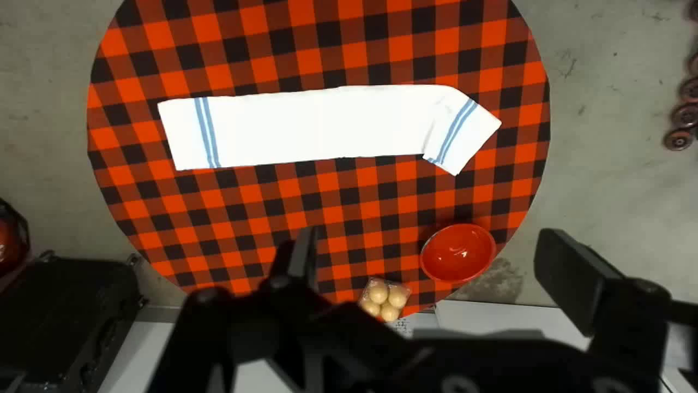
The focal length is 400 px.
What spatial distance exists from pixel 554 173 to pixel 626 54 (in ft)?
1.466

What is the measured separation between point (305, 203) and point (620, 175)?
132.5 centimetres

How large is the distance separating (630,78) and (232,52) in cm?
132.1

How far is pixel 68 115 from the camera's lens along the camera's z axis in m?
1.450

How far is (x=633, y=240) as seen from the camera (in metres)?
1.695

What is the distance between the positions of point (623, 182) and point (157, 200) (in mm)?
1621

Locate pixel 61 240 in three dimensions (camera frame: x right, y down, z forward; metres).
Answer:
(-1.216, 0.185, 1.694)

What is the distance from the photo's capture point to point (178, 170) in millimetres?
788

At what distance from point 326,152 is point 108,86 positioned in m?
0.401

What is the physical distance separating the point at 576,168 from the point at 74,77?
1838mm

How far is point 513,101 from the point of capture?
0.751 metres

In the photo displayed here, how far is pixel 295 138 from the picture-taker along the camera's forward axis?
0.765 meters

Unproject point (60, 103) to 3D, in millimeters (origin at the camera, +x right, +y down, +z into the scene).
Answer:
(-1027, -330, 1426)

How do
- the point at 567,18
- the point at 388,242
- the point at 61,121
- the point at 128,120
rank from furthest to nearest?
the point at 61,121 > the point at 567,18 > the point at 388,242 > the point at 128,120

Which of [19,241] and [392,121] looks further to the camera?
[19,241]

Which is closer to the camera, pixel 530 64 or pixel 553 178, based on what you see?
pixel 530 64

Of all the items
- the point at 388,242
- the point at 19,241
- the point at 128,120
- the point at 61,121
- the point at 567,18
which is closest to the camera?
the point at 128,120

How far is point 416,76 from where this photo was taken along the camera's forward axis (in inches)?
28.32

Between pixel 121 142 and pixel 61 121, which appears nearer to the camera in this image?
pixel 121 142

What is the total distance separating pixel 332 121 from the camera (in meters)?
0.753

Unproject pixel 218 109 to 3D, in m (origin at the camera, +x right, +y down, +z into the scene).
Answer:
(-0.237, -0.159, 0.730)

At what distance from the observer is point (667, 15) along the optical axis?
1.247 metres

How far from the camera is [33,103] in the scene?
1416mm
